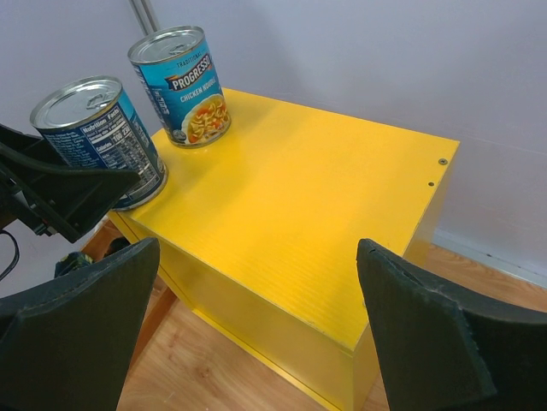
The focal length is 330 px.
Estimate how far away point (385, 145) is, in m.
0.349
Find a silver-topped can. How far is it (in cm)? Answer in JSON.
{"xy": [90, 122], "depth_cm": 28.2}
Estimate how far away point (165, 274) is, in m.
0.526
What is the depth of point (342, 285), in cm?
25.7
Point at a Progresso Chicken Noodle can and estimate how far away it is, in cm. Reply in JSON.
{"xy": [172, 60], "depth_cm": 32.9}
